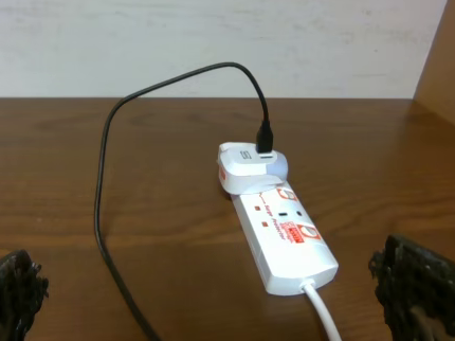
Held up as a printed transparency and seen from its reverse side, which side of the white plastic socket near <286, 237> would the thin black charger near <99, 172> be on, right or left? right
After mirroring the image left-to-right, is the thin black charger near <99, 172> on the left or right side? right
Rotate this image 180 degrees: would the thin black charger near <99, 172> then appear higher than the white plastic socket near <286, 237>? no
